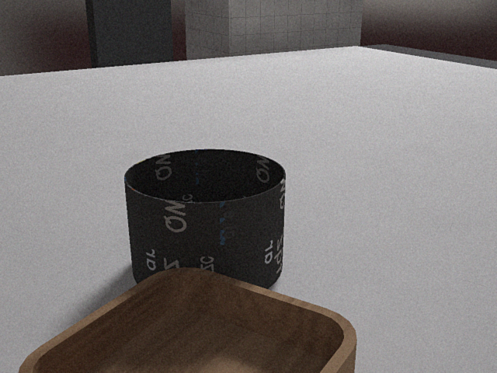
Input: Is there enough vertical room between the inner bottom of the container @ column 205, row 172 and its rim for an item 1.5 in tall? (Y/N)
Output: Y
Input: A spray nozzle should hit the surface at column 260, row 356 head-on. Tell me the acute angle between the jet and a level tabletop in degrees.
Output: 90
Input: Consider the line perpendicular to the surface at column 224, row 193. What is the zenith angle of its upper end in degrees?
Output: 89
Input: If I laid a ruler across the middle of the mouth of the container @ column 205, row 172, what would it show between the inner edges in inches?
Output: 3.9
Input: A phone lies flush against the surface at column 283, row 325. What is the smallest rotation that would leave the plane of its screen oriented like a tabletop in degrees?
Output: 90
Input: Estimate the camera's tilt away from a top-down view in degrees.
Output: 69
